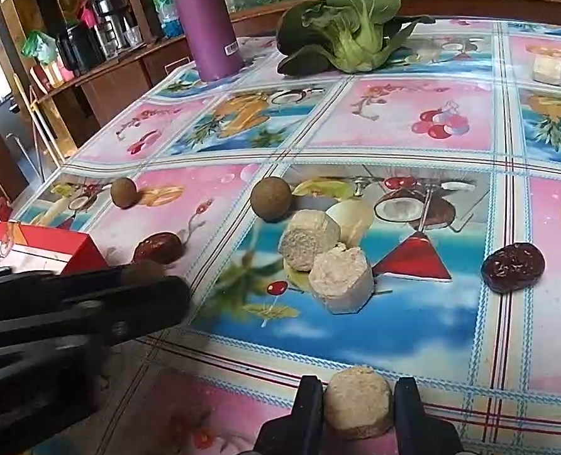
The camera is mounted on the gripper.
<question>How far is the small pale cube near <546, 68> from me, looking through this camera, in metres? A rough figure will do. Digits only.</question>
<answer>0.26</answer>
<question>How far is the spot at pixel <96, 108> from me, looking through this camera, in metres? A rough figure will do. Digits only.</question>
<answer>1.57</answer>
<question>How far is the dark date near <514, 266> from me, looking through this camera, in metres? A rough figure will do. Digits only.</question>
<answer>0.13</answer>
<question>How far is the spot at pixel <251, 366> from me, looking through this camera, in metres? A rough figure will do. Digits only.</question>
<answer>0.15</answer>
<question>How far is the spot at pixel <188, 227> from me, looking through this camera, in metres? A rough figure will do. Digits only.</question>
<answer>0.23</answer>
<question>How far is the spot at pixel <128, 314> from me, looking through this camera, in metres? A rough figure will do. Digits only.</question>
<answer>0.12</answer>
